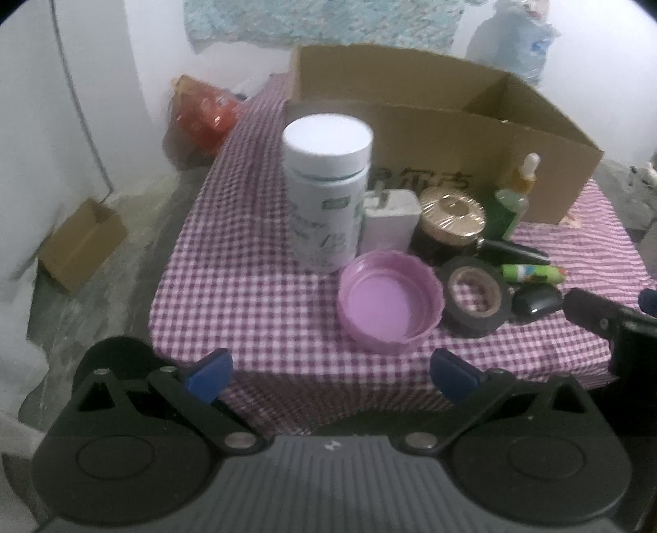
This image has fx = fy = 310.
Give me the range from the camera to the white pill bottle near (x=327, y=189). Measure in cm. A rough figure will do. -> 17 cm from the camera.
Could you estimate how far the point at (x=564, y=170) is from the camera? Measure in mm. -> Around 225 mm.
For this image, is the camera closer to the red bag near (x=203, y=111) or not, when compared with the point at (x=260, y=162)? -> no
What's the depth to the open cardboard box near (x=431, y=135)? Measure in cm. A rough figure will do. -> Approximately 20 cm.
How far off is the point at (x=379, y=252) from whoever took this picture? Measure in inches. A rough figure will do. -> I'd estimate 9 in.
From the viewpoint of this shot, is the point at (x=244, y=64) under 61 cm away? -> no
